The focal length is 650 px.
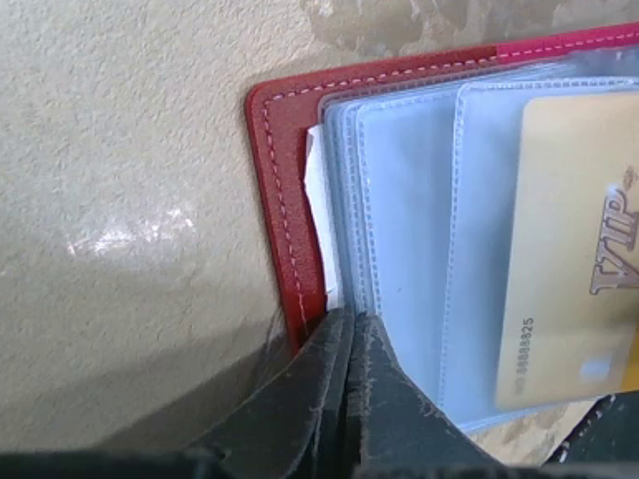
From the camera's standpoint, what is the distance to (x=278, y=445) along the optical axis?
78 mm

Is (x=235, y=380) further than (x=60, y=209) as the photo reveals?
Yes

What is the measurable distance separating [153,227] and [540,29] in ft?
0.46

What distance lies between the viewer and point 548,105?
128 millimetres

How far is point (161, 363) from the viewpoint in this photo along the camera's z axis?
125 mm

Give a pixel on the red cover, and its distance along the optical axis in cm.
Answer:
(282, 199), 13.2 cm

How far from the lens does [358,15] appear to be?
0.14 m

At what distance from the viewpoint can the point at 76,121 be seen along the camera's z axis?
107 millimetres

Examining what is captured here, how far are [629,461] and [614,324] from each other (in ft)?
0.64

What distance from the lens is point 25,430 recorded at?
0.362 feet

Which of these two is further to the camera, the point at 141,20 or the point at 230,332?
the point at 230,332

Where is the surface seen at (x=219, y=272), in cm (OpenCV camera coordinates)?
(-1.9, 0.6, 13.0)

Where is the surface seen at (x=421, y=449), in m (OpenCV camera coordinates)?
(0.012, 0.024, 0.074)

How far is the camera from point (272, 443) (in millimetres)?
78

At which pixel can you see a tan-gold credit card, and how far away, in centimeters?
[618,249], 14.6 centimeters

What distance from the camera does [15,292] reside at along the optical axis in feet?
0.35

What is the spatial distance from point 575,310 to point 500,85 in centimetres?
6.1

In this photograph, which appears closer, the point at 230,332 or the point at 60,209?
the point at 60,209

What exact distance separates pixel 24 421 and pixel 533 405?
0.12 metres
